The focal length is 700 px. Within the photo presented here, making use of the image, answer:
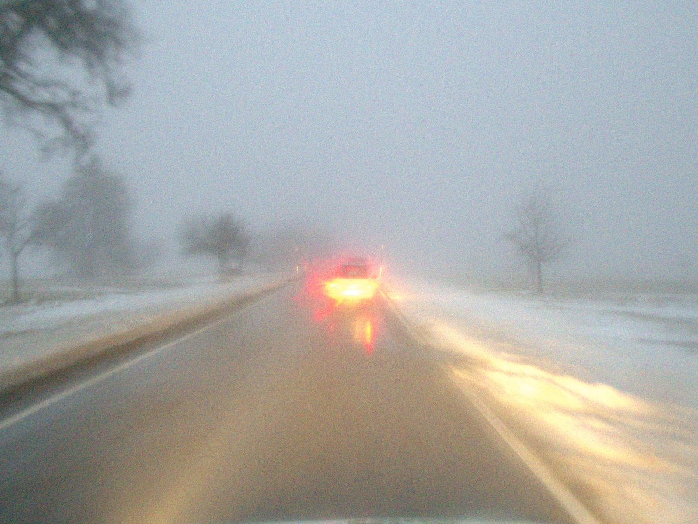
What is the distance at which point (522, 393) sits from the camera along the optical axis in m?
8.19

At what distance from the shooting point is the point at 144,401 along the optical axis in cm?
768

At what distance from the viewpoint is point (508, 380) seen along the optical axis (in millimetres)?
9013

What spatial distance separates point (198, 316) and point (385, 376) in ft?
34.9

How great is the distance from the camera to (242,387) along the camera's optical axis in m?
8.39

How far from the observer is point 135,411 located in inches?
279

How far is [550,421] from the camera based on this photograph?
6839 millimetres

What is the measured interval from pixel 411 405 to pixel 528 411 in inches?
48.6

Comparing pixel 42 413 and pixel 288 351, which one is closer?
pixel 42 413

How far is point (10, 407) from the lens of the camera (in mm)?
7530

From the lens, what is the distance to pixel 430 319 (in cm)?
1846

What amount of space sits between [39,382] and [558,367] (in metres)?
6.60

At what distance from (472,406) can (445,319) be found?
10412 millimetres

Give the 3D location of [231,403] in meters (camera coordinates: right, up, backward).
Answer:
(-1.24, -1.42, -7.47)

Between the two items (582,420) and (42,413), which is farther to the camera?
(42,413)

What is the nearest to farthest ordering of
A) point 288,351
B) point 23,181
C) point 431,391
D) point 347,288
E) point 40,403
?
point 40,403
point 431,391
point 288,351
point 23,181
point 347,288

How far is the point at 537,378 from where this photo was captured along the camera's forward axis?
8.55 m

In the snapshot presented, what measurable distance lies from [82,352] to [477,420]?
714 centimetres

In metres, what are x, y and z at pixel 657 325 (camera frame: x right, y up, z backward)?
(9.11, -1.78, -20.60)

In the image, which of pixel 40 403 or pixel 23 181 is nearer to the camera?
pixel 40 403

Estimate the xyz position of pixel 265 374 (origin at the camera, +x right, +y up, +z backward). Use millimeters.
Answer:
(-1121, -1434, -9468)

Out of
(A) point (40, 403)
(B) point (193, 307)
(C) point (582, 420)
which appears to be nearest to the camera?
(C) point (582, 420)

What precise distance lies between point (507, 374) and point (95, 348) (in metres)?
6.89
